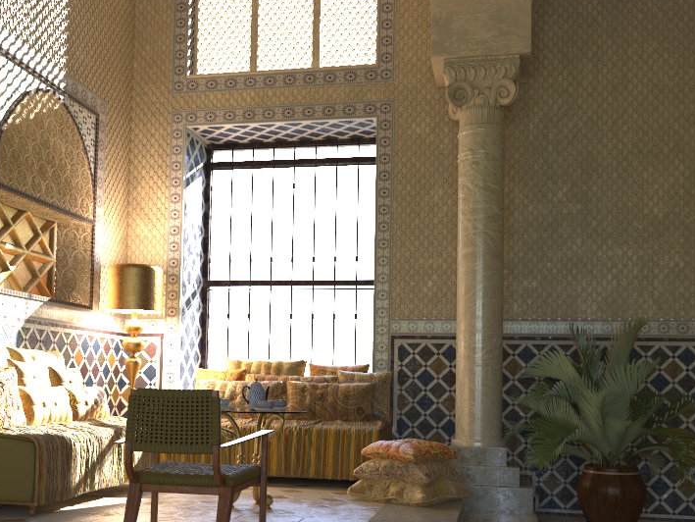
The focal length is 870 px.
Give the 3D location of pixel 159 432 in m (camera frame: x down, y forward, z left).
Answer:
(1.11, 5.53, 1.22)

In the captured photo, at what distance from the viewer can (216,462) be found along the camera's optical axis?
5454 mm

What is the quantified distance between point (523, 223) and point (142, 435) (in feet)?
24.2

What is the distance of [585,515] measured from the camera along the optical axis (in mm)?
9806

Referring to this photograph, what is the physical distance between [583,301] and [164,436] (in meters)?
7.34

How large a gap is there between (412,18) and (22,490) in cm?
821

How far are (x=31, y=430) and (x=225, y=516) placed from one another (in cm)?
335

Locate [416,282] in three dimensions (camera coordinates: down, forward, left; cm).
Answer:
(29, 1188, -93)

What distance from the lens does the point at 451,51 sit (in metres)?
11.1

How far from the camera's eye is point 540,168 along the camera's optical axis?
1181cm

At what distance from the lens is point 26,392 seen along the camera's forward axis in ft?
28.0

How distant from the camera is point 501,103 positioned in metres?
11.1

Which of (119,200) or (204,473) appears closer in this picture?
(204,473)

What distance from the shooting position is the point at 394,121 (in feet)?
40.2

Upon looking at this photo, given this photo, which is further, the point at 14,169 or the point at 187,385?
the point at 187,385

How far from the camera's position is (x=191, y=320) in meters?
12.9

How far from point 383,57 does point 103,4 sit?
3.93 metres

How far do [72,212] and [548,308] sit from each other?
248 inches

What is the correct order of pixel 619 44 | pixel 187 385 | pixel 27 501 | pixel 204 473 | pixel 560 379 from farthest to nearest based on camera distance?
pixel 187 385, pixel 619 44, pixel 560 379, pixel 27 501, pixel 204 473

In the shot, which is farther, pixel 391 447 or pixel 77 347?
pixel 77 347

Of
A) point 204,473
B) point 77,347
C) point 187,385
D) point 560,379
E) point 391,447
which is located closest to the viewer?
point 204,473

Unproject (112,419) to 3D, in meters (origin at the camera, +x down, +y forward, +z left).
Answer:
(1.88, 10.10, 2.80)

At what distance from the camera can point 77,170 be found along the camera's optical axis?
36.8 ft
